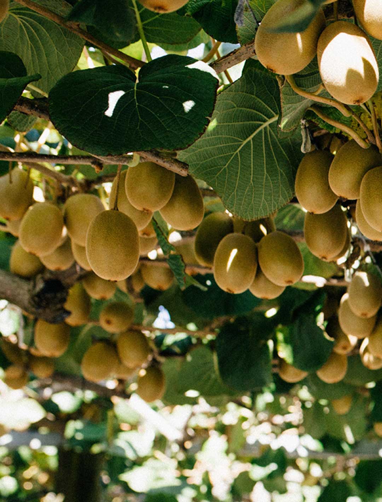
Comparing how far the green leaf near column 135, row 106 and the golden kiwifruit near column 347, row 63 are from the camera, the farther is the green leaf.
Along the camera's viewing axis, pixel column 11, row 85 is 72 centimetres out.
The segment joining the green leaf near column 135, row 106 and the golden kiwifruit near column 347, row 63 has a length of 19 centimetres.
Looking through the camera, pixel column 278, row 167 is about 89 centimetres away.
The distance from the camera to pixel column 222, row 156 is 90 centimetres.
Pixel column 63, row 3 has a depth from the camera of 80 centimetres.
